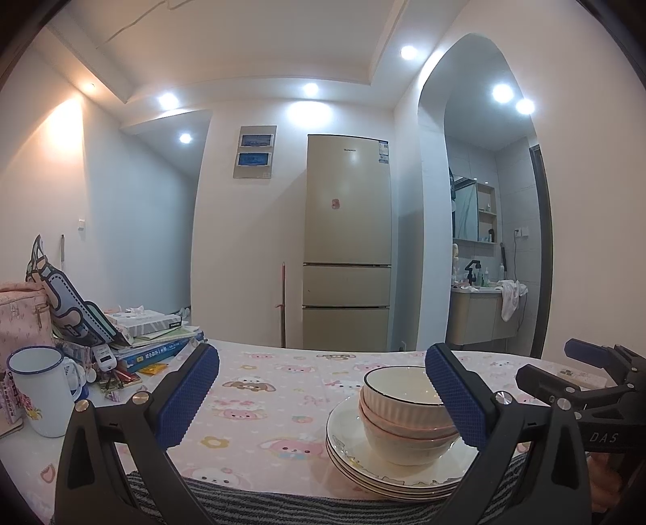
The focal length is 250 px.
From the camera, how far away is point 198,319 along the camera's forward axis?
185.2 cm

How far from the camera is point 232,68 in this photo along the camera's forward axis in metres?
1.482

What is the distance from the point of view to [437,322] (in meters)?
1.580

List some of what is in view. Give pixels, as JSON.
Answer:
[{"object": "white enamel mug", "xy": [38, 390]}]

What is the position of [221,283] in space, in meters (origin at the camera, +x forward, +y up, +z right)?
(1.863, -0.089, -0.806)

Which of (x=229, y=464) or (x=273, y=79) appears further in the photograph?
(x=273, y=79)

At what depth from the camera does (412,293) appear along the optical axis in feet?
5.575

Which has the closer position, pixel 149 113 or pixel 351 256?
pixel 351 256

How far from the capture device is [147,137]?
2.116 m

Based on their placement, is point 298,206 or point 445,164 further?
point 298,206

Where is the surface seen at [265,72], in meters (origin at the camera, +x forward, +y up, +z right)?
(1.538, 1.669, -0.476)

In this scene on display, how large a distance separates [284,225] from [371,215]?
0.749 meters

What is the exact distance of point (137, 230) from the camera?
2.435 meters

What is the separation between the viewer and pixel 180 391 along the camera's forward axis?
2.86 inches

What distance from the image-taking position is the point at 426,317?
61.88 inches

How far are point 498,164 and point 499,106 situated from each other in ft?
2.678

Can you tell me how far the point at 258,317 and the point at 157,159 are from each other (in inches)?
107.23

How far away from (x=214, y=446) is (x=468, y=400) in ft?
0.991
